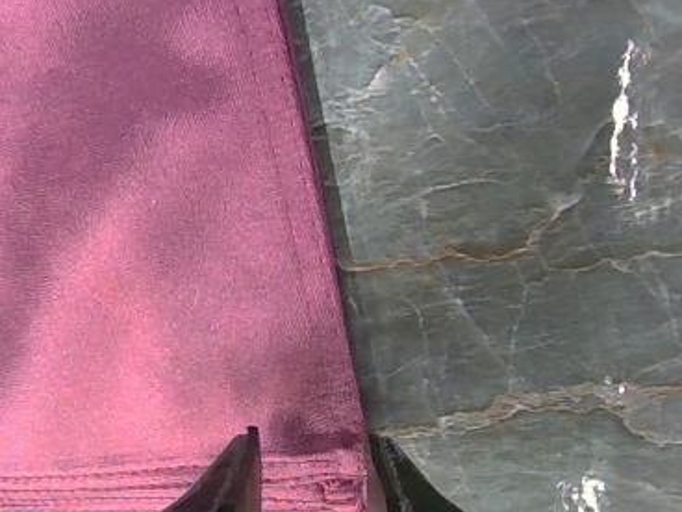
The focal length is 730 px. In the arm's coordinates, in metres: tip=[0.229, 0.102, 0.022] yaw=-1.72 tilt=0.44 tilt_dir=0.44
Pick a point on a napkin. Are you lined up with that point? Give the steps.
Napkin: pixel (13, 184)
Where the gripper would land: (326, 422)
Error right in the picture ~ -0.066 m
Error up in the picture ~ 0.049 m
Picture right, in the arm's axes = (cos(yaw), sin(yaw)) = (cos(-1.72), sin(-1.72)) = (-0.149, -0.989)
Picture up, in the arm's axes = (-sin(yaw), cos(yaw)) = (0.989, -0.149)
Move = error right * picture right + error up * picture up = -0.066 * (-0.149, -0.989) + 0.049 * (0.989, -0.149) = (0.058, 0.058) m
Goal = tip + move = (0.229, 0.102) + (0.058, 0.058) = (0.287, 0.160) m
Length of the move = sqrt(0.058**2 + 0.058**2) = 0.082 m
Lined up (within 0.02 m)? 0.082 >= 0.02, so no
